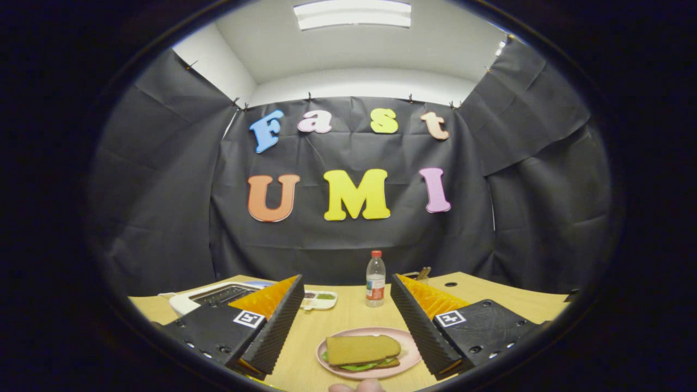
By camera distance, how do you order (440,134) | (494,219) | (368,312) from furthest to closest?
(440,134), (494,219), (368,312)

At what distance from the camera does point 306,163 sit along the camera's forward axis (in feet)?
3.221

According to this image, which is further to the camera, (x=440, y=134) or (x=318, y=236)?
(x=440, y=134)

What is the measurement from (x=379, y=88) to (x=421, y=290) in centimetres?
192.4

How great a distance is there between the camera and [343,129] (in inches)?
40.53

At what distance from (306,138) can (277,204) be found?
0.498 m

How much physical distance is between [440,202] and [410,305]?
973 millimetres

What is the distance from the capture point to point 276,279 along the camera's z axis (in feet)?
2.598

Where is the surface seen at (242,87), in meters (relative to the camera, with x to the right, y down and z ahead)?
(-1.283, -1.467, 1.279)

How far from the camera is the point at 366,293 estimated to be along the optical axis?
1.609 feet

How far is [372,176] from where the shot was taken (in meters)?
0.981

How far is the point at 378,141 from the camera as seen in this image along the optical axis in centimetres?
101.9

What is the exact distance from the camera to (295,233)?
87.5cm

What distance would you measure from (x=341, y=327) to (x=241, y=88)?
2.406m

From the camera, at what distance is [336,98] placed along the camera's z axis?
1074 millimetres

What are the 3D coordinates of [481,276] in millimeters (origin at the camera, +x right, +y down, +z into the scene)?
(819, 574, 779)
